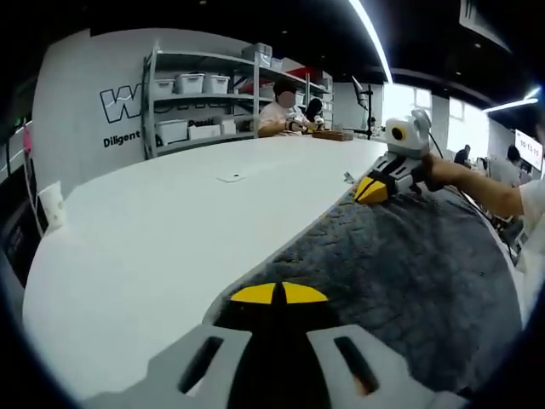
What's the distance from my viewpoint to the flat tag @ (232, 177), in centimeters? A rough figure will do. It's roughly 37 cm from the lens.
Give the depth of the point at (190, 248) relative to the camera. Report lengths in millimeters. Maybe 162 mm.
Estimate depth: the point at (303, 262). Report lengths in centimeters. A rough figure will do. The depth is 14 cm.
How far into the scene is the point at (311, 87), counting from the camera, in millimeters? Roughly 3610 mm from the viewpoint.
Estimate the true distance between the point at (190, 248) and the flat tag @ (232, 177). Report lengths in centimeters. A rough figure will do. I'd say 23 cm.
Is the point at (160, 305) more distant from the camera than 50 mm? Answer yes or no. Yes.
